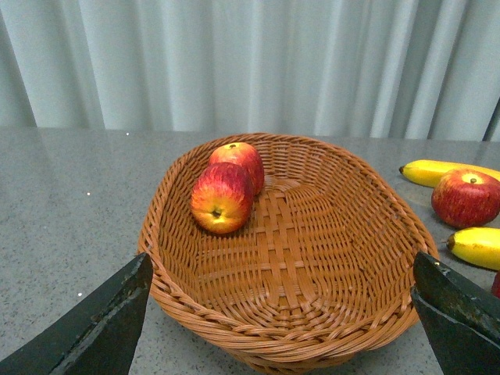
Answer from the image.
> Still short of the red-and-yellow apple near (223,189) after the jaws advance 100mm straight ahead? Write 1 for yes and 0 for no.
1
> How far forward, along the gripper's axis, is the banana near (476,245) from the tips of the jaws? (Unit: millimeters) Roughly is fine.
roughly 164mm
> The distance from the gripper fingertips to the red-yellow streaked apple near (242,154) is what? (Unit: millimeters) Roughly is fine.
roughly 277mm
> Is the banana near (476,245) found on the right side of the jaws from the camera's view? Write 1 for yes and 0 for no.
1
> Based on this wrist cam shot, is the red-and-yellow apple near (223,189) left of where the TCP is now? Write 1 for yes and 0 for no.
1
